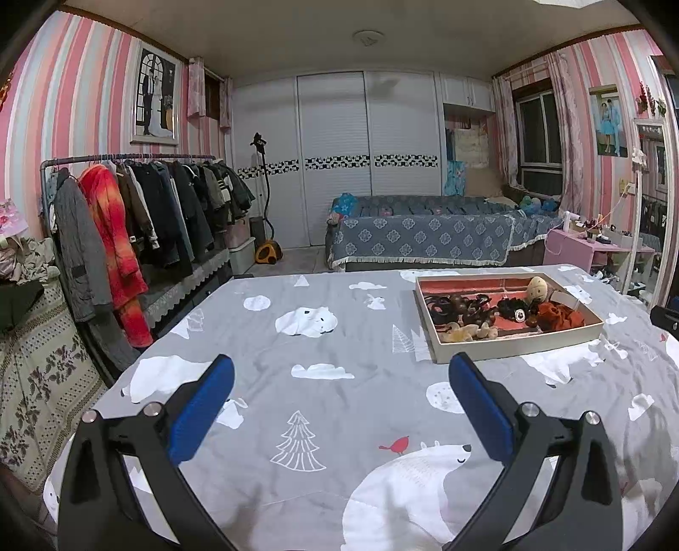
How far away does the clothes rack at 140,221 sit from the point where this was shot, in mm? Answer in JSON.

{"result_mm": 1050}

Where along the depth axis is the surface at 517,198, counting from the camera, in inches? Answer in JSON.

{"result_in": 107.9}

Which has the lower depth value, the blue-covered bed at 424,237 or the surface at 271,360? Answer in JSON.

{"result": "surface at 271,360"}

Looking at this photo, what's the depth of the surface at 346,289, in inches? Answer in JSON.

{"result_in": 22.3}

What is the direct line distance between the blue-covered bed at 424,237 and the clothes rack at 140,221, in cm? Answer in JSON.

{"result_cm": 168.0}

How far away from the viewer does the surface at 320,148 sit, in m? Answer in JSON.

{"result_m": 3.230}

